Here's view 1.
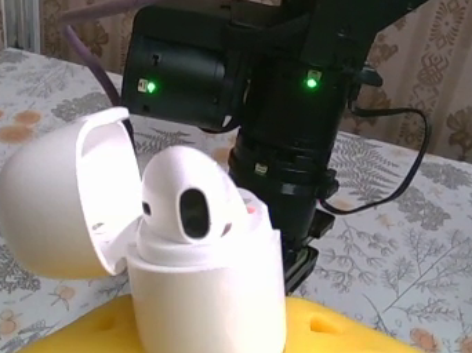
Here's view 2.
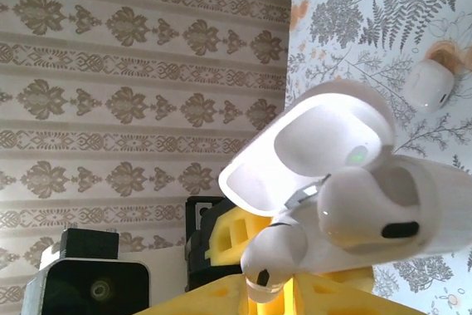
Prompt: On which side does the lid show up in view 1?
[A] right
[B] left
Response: [B] left

